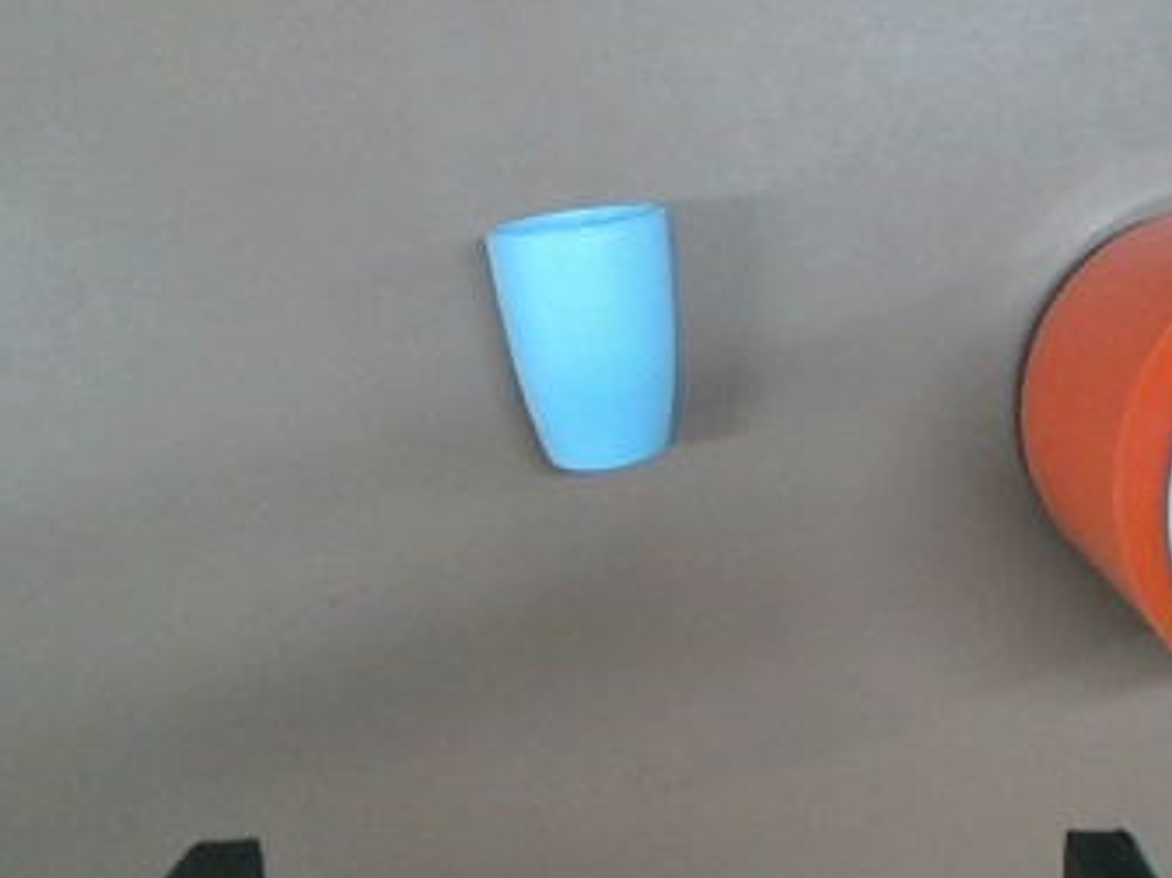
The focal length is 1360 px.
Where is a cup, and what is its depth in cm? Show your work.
Location: (582, 278)
Opposite edges: (508, 349), (672, 330)
Size in the image = √((672 - 508)² + (349 - 330)²) = 165 px
Physical size ≈ 7.1 cm
Distance from the camera = focal length × physical size / size in the image = 1360 × 7.1 / 165 = 58.5 cm
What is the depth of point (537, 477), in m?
0.638
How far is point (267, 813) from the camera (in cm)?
66.2
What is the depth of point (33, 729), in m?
0.656
